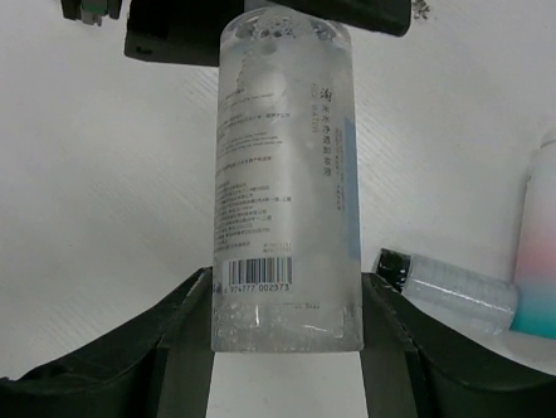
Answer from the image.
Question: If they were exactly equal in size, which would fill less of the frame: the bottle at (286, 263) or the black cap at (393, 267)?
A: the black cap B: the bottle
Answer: A

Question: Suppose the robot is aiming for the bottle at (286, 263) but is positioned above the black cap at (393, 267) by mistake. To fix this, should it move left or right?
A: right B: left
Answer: B

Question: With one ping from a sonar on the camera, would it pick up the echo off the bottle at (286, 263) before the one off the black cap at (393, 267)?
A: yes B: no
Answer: A

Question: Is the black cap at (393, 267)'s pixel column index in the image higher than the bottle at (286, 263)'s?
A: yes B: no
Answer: A

